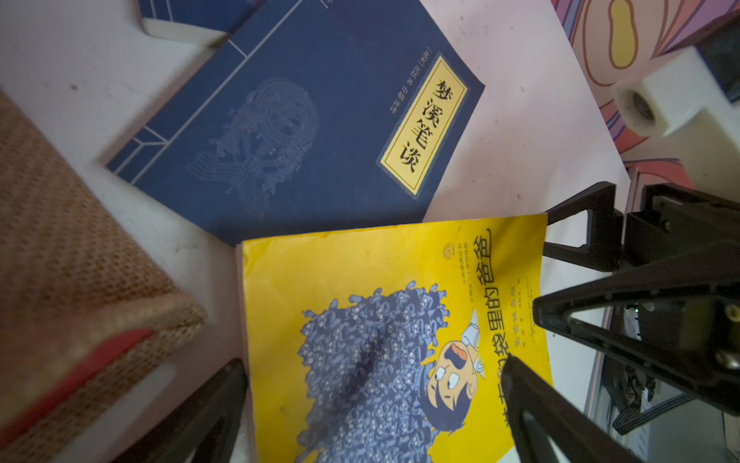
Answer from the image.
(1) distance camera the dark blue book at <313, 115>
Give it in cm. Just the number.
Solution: 13.1
